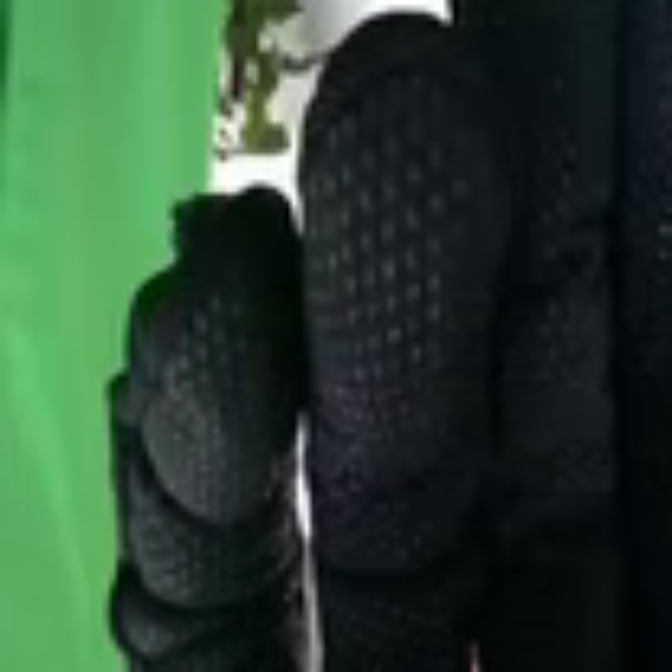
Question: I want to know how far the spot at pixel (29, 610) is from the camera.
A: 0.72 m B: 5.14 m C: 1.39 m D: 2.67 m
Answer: C: 1.39 m

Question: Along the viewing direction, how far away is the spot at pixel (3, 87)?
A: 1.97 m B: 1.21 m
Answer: B: 1.21 m

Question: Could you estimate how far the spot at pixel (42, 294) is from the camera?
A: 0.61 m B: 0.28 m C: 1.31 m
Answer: C: 1.31 m

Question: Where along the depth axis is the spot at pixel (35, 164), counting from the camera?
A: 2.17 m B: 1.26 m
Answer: B: 1.26 m

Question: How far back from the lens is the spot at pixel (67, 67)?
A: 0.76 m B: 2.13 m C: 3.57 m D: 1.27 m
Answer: D: 1.27 m

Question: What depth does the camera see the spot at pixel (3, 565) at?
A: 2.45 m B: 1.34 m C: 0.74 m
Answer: B: 1.34 m

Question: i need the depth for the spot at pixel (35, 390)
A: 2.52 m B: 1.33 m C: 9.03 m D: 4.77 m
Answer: B: 1.33 m

